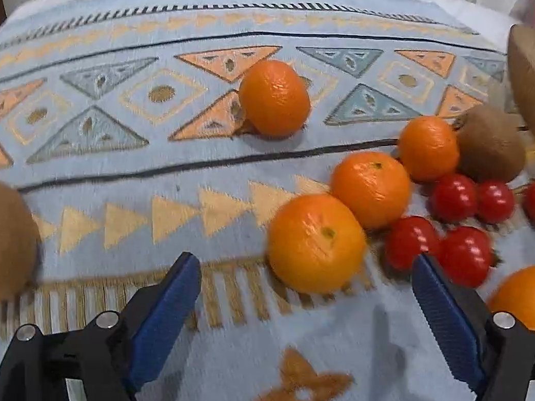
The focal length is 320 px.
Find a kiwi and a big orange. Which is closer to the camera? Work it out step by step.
Kiwi: pixel (491, 148), depth ≈ 17.4 cm
Big orange: pixel (315, 237), depth ≈ 12.3 cm
Compare the depths: 12.3 < 17.4
Answer: big orange
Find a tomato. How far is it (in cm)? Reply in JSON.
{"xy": [452, 202], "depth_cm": 16.6}
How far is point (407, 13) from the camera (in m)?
0.383
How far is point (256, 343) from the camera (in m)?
0.120
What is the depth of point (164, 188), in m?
0.156
